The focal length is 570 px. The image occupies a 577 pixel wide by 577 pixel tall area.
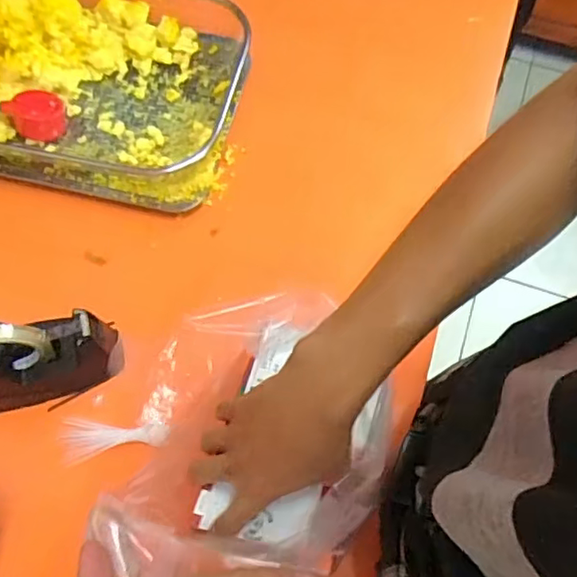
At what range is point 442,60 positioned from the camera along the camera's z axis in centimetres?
81.9

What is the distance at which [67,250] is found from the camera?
632 mm

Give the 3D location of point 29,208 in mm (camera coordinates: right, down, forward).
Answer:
(-286, -86, 646)

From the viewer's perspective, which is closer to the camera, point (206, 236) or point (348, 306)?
point (348, 306)

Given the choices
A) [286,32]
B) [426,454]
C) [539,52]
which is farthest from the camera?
[539,52]

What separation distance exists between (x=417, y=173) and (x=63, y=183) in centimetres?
45.3

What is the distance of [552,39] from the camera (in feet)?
5.730

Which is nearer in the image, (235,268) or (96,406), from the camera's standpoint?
(96,406)

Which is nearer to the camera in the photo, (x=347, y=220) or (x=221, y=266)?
(x=221, y=266)

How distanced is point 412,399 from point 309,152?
38.6 cm

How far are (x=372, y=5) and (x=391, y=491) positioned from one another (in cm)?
70.0

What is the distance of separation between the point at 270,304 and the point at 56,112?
44.2 centimetres

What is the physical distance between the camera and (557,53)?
69.09 inches

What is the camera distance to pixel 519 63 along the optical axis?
1.758 meters

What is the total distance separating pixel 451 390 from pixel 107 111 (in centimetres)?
53.9

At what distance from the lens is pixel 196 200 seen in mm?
645

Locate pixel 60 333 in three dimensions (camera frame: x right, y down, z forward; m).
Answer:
(-0.205, 0.042, 0.515)

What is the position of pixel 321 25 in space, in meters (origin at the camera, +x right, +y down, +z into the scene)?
(0.047, -0.371, 0.850)

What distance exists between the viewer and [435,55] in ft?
2.687

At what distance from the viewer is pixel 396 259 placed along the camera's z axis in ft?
1.137

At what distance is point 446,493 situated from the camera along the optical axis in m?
0.269

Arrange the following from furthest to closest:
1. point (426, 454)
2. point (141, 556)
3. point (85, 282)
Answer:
1. point (85, 282)
2. point (426, 454)
3. point (141, 556)

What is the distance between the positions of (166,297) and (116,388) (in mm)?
117
